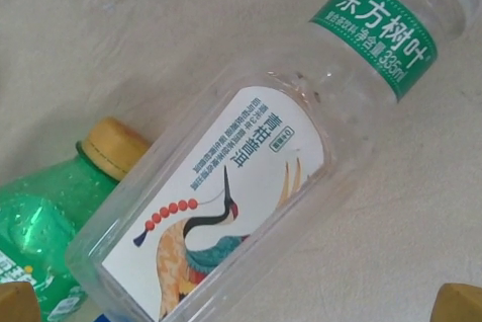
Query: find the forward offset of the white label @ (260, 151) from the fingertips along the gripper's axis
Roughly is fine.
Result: 3 cm
